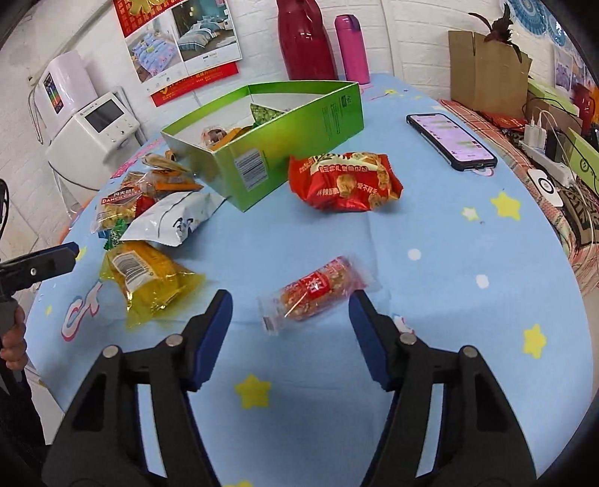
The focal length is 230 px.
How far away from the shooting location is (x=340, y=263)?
14.3 cm

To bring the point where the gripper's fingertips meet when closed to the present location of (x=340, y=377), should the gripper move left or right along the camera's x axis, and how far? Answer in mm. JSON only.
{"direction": "right", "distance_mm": 26}

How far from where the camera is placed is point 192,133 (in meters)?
0.364

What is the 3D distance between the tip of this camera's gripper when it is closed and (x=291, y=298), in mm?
2

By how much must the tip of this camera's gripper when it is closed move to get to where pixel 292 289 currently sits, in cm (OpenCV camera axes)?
(0.0, -0.7, 0.2)

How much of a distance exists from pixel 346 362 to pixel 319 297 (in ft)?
0.133

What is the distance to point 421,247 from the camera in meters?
0.141

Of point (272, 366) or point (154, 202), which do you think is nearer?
point (272, 366)

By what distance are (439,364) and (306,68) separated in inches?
22.81

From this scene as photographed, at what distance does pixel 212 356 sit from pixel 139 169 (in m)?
0.507

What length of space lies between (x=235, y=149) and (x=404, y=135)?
0.663ft

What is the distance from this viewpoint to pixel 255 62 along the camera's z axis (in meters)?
0.521

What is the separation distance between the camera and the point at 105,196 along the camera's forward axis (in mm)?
243

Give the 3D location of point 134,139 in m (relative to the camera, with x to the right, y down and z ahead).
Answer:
(-0.588, -0.372, 0.674)

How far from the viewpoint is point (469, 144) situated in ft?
0.611

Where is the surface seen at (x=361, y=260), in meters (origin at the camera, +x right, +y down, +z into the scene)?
(0.047, 0.015, 0.147)

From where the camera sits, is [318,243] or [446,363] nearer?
[446,363]

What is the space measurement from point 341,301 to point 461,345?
3.12 inches

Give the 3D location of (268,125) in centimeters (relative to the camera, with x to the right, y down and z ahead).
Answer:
(-1.8, -9.6, 18.1)

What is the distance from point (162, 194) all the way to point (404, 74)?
680 millimetres

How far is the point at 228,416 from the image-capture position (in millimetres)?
101

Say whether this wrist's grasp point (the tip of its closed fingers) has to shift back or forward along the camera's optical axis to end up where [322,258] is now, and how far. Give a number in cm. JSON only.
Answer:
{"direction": "forward", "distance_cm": 2.8}

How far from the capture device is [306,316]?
5.22 inches

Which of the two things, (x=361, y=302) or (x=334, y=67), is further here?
(x=334, y=67)

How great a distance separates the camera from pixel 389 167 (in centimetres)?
15.8

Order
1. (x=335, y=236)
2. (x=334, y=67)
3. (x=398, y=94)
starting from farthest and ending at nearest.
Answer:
(x=334, y=67)
(x=398, y=94)
(x=335, y=236)

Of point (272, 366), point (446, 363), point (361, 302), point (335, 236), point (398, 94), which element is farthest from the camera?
point (398, 94)
